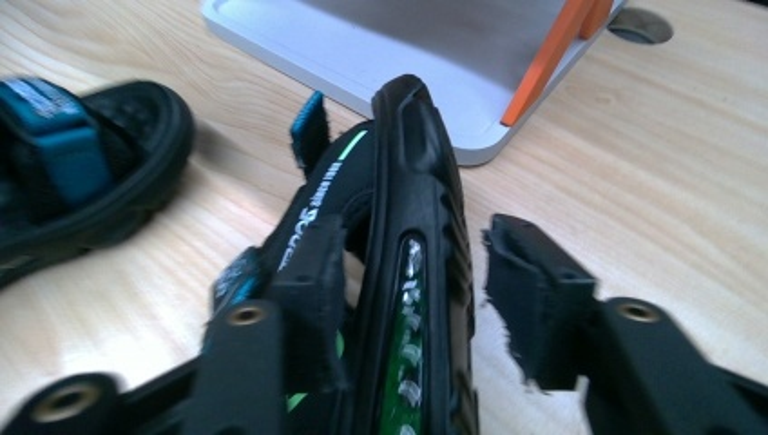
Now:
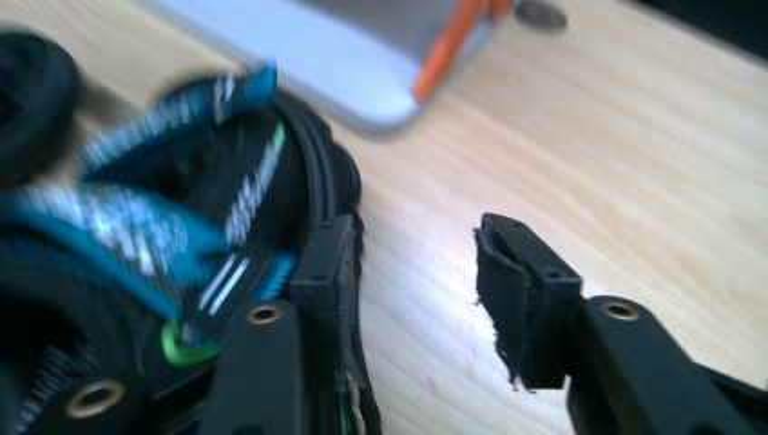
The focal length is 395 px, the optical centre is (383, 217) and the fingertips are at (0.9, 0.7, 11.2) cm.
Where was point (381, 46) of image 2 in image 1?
[469, 75]
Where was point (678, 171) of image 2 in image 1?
out of view
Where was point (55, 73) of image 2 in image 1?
[173, 119]
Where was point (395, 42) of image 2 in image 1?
[485, 71]
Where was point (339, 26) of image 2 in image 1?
[427, 58]
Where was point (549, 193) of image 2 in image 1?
[662, 222]
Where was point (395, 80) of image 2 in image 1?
[485, 110]
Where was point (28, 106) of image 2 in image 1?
[150, 148]
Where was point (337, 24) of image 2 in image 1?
[426, 57]
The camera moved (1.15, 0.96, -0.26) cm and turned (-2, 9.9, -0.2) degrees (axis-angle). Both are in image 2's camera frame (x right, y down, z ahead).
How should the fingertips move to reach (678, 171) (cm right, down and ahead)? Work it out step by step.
Same point in image 1: out of view, so can't triangulate
Depth by eye ≈ 25.0 cm
Right of the camera ≈ 18.9 cm
Down from the camera ≈ -2.9 cm
From the fingertips = (right, down, depth) - fingertips = (18.9, -2.9, 25.0) - (0.9, 0.7, 11.2) = (18.0, -3.6, 13.8) cm
Is that point where the fingertips would close? no
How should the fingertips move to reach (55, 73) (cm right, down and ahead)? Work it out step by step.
Same point in image 1: (173, 119)
Lens distortion: small, but the point shifts too little to triangulate reliably
Depth by eye ≈ 17.1 cm
Right of the camera ≈ -14.4 cm
Down from the camera ≈ -6.3 cm
From the fingertips = (right, down, depth) - fingertips = (-14.4, -6.3, 17.1) - (0.9, 0.7, 11.2) = (-15.3, -7.0, 5.9) cm
Is that point where the fingertips would close? no
